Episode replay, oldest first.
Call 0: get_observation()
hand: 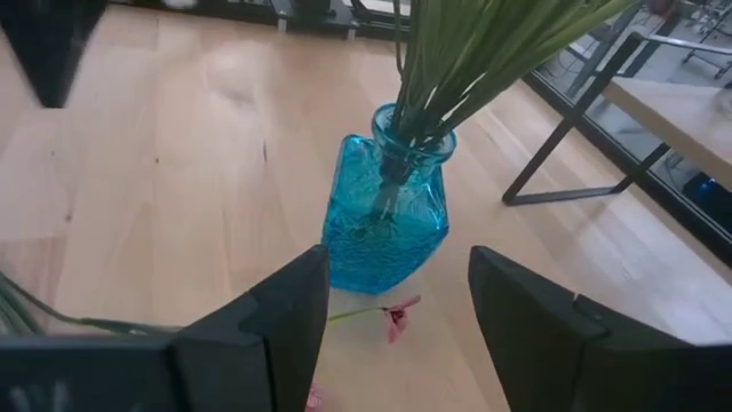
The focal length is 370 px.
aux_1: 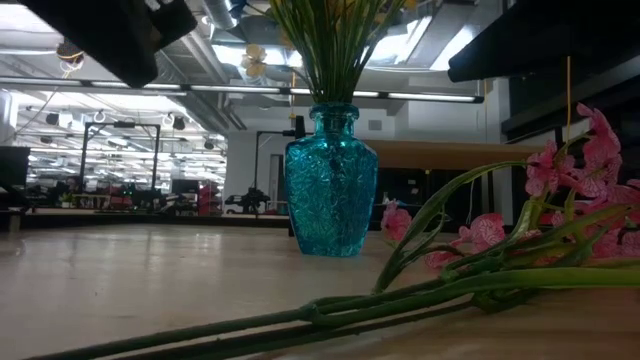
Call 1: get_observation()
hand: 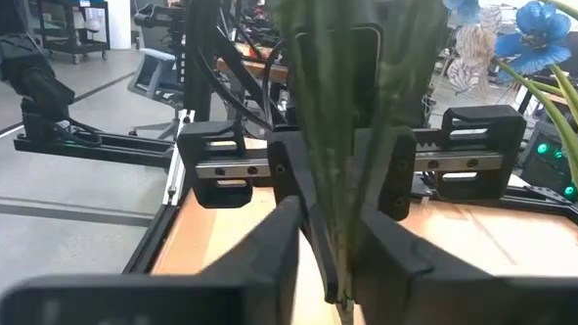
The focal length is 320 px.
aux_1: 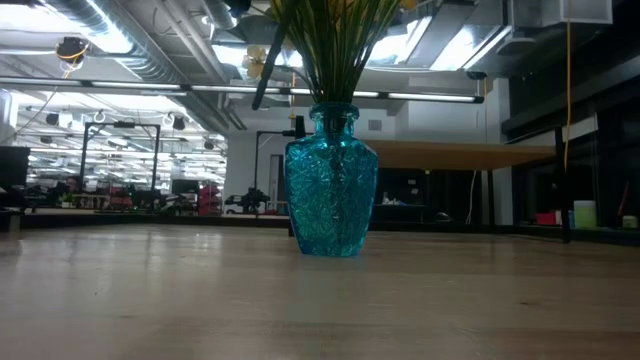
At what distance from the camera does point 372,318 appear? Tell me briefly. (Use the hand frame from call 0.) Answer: Estimated at 25.2 centimetres.
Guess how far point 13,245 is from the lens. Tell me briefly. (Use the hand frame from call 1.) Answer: It's 135.3 centimetres away.
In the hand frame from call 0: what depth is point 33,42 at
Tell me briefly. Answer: 18.1 centimetres or so.
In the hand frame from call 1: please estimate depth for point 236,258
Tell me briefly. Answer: 6.3 centimetres or so.
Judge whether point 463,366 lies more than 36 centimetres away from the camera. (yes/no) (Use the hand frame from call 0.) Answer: No.
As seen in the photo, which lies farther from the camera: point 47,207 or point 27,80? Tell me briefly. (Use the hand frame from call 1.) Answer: Point 47,207 is deeper.
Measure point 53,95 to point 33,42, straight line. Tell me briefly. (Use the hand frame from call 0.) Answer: About 2.5 centimetres apart.
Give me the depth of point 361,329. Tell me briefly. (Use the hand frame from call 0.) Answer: The camera is 24.5 centimetres from point 361,329.
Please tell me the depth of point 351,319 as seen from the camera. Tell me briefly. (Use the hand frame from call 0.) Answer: Estimated at 24.8 centimetres.
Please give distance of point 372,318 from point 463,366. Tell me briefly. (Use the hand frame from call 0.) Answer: ~6.8 centimetres
